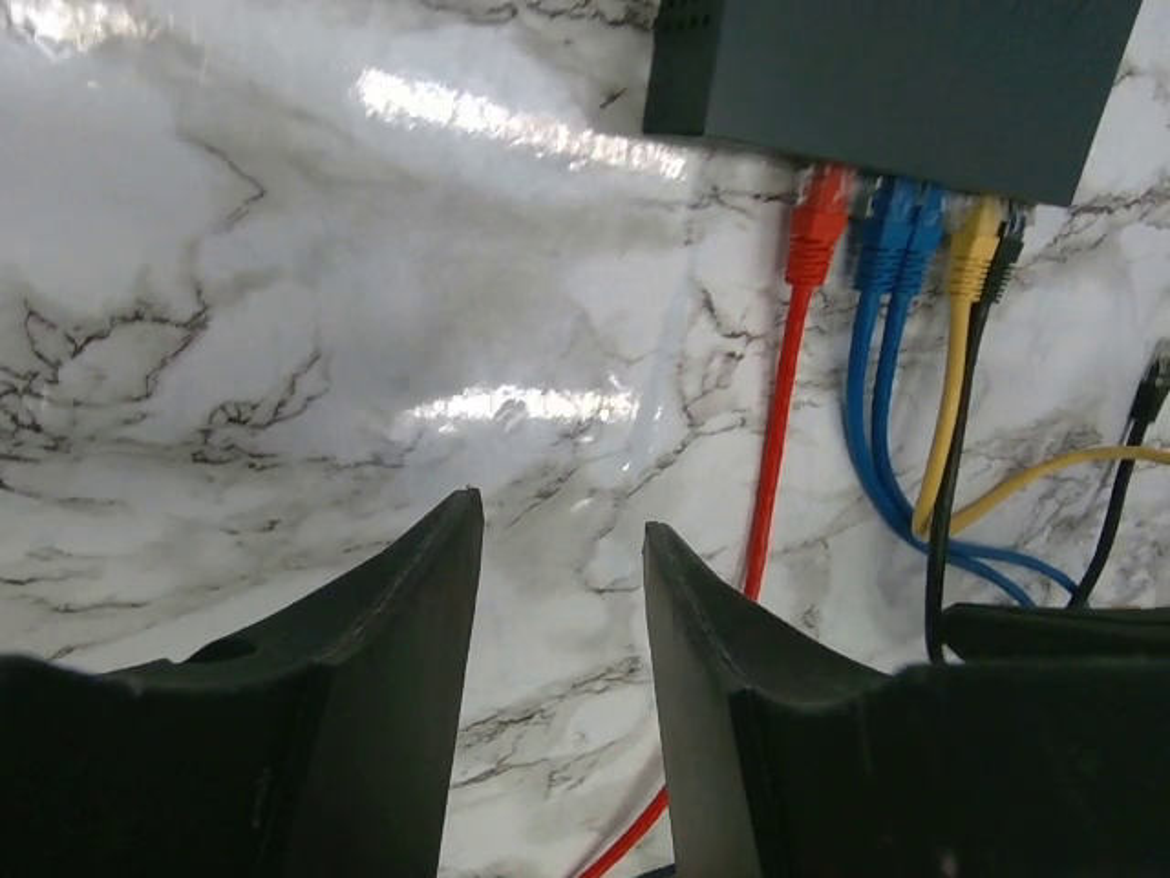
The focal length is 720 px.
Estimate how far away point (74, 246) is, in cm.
13.1
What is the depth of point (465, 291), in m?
0.171
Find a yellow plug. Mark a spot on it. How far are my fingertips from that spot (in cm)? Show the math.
Where the fingertips would meet: at (558, 538), depth ≈ 14.9 cm
Yellow plug: at (977, 238), depth ≈ 23.1 cm
Forward = object depth - fingertip depth = 23.1 - 14.9 = 8.2 cm
Right of the fingertips ≈ 13.2 cm
Down from the fingertips ≈ -8.7 cm
Total distance = √(forward² + right² + down²) = √(8.2² + 13.2² + (-8.7)²) = 17.8 cm
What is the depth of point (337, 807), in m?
0.067
